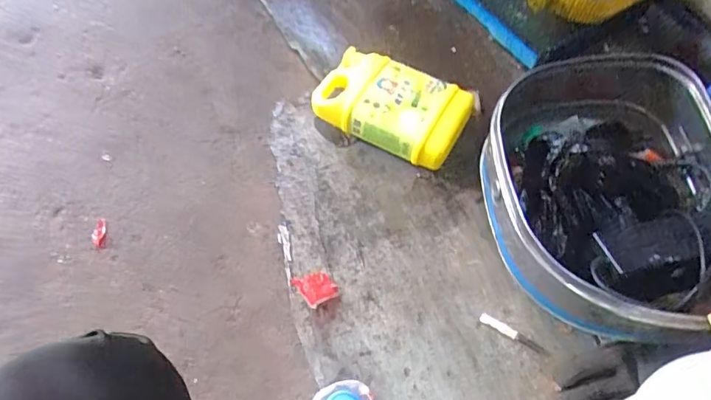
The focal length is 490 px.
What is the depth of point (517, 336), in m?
0.624
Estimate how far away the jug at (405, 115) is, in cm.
76.7
